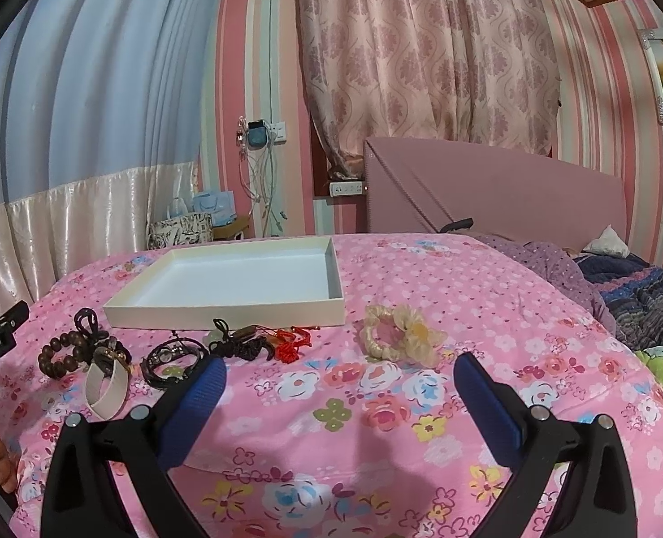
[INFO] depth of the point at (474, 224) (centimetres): 112.4
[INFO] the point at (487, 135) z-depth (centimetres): 109.3
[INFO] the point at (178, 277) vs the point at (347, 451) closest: point at (347, 451)
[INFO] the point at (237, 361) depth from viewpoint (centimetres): 24.3
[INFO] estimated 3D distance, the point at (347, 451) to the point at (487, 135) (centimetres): 143.8
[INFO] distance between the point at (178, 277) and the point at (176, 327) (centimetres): 18.7
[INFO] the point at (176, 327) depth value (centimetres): 29.2
